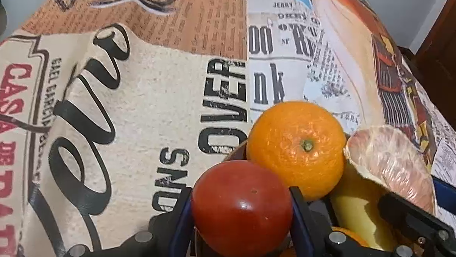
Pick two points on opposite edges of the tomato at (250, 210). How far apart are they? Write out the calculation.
Real span ≈ 4.3 cm
Endpoints: (191, 210), (292, 210)
Span in pixels = 292 - 191 = 101 px
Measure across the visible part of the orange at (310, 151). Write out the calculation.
Real span ≈ 6.2 cm
Endpoints: (260, 115), (342, 173)
Span in pixels = √((342 - 260)² + (173 - 115)²) = 100 px
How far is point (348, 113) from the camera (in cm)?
23.2
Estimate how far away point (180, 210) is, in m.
0.09
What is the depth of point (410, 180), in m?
0.12
